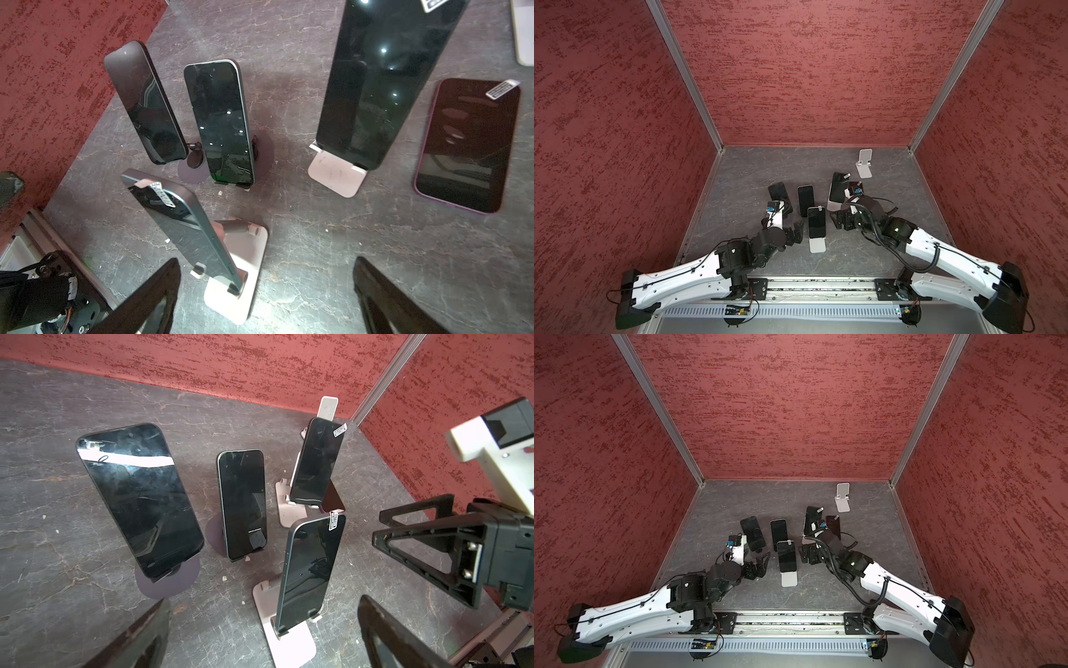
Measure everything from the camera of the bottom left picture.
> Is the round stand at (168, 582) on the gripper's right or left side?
left
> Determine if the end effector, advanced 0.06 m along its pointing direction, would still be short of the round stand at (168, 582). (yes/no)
yes
